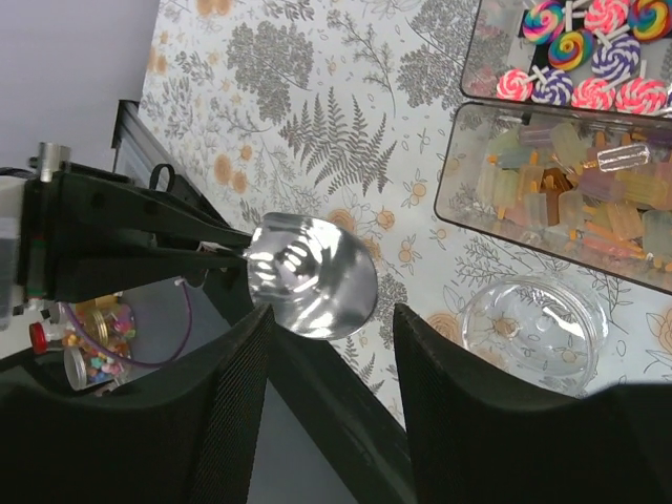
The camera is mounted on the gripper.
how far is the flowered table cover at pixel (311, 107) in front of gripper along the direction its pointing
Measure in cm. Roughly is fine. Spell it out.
Thirty-one centimetres.

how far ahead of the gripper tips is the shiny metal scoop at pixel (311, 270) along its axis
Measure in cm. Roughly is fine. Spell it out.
Eight centimetres.

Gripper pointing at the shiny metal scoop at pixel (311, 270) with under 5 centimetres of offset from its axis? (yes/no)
No.

